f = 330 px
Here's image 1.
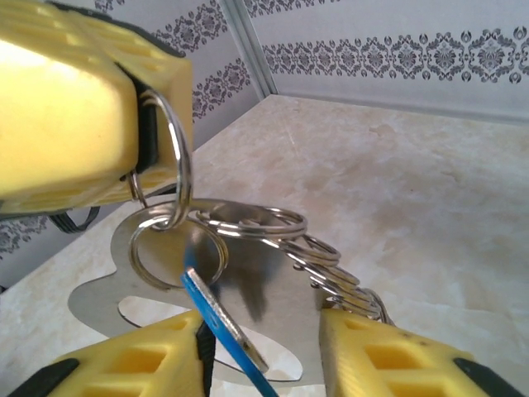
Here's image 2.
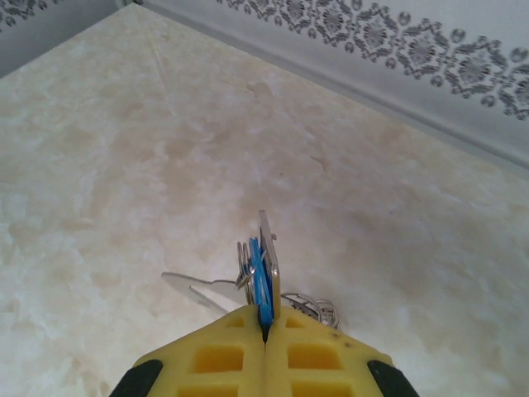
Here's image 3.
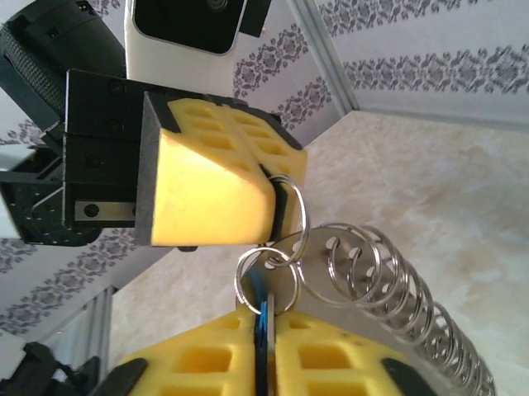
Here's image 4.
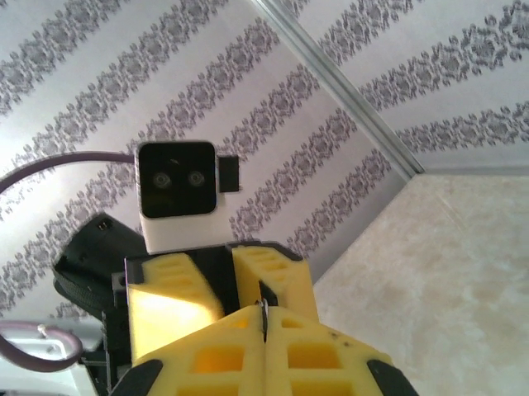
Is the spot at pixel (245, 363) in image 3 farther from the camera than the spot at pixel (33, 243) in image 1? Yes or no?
No
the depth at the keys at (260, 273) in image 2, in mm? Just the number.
79
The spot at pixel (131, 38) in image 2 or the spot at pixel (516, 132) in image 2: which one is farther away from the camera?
spot at pixel (131, 38) in image 2
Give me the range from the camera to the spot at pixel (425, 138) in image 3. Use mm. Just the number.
550
